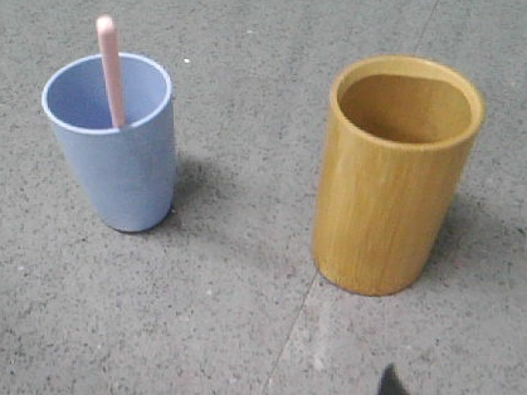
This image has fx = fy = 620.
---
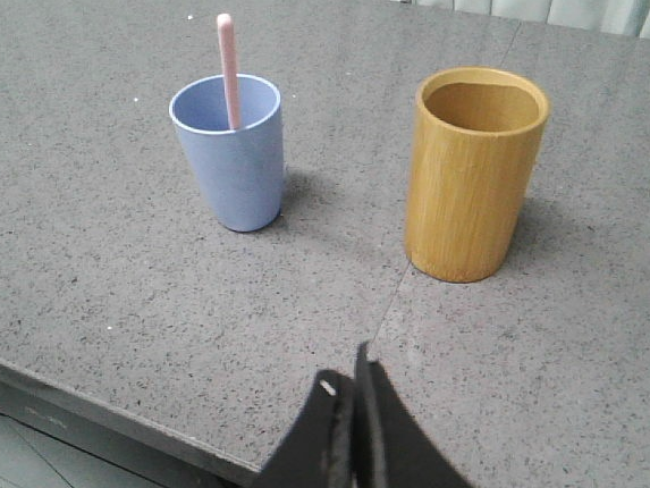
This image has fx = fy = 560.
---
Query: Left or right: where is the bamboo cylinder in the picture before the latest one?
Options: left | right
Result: right
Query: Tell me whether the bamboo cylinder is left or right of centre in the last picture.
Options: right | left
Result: right
